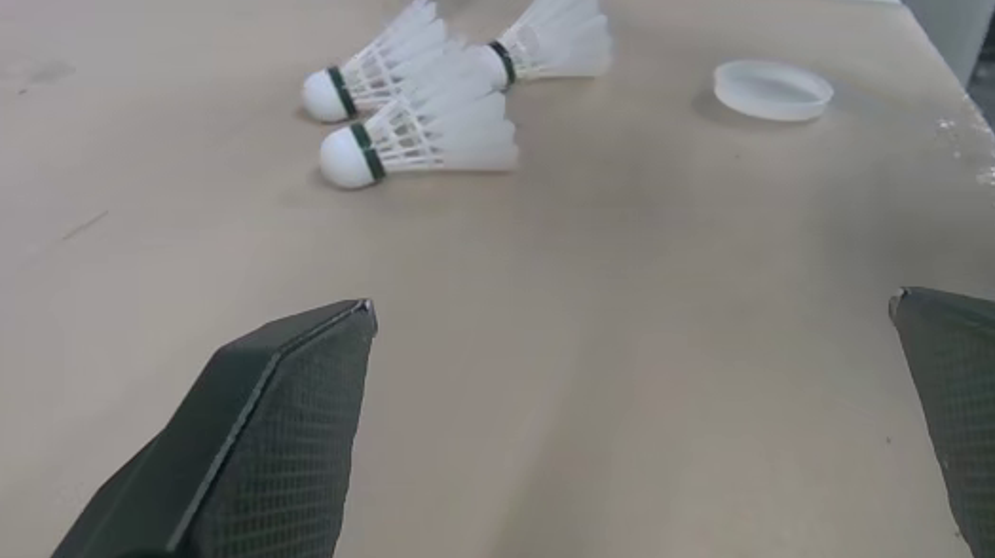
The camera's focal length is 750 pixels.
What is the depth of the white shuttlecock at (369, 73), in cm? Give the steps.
Actual span ≈ 7.8 cm
Endpoints: (313, 114), (441, 23)
Span in the image = √((441 - 313)² + (114 - 23)²) = 157 px
Distance = focal length · actual span / span in the image = 750 · 7.8 / 157 = 37.3 cm
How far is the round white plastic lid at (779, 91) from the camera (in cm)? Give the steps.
Actual span ≈ 6.3 cm
Endpoints: (715, 82), (830, 99)
Span in the image = √((830 - 715)² + (99 - 82)²) = 116 px
Distance = focal length · actual span / span in the image = 750 · 6.3 / 116 = 40.7 cm
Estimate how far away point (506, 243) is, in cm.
29.3
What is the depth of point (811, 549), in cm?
18.0
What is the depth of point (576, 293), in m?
0.27
